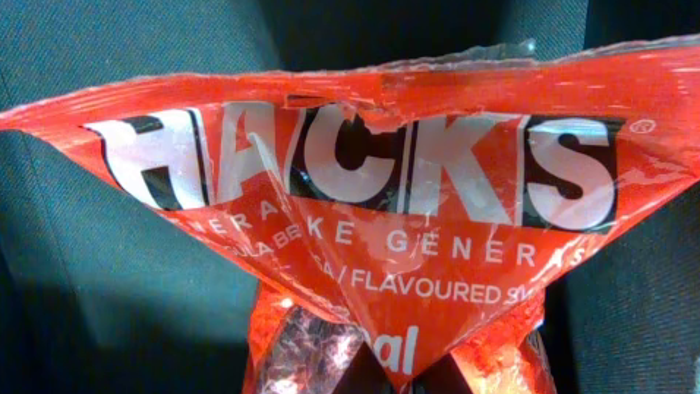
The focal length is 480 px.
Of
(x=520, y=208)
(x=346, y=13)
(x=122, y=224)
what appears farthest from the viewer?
(x=122, y=224)

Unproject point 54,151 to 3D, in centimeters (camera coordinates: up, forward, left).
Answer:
(1.4, 15.8, 9.2)

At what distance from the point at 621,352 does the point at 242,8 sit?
0.138 m

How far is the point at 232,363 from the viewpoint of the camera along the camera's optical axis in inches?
7.41

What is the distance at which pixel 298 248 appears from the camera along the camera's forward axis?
0.277ft

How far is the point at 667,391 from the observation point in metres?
0.093

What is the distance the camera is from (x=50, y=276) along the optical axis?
6.98 inches

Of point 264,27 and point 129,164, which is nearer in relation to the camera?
point 129,164

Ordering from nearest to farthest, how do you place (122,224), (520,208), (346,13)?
1. (520,208)
2. (346,13)
3. (122,224)

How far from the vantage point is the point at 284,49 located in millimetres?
140

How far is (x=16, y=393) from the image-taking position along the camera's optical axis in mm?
182

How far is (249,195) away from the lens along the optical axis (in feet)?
0.282

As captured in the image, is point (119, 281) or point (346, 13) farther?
point (119, 281)

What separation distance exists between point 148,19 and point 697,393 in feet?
0.528

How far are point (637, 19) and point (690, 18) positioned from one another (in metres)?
0.020

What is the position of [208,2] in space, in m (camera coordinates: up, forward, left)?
(0.055, 0.137, 0.039)

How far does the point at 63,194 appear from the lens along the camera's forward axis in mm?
164

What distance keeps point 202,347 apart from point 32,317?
0.199 feet

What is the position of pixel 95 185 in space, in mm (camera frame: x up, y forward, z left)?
(4, 162, 81)

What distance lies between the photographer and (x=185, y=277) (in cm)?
17.4

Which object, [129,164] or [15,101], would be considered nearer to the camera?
[129,164]

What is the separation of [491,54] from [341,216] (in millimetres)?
82

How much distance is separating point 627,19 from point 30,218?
18.9cm
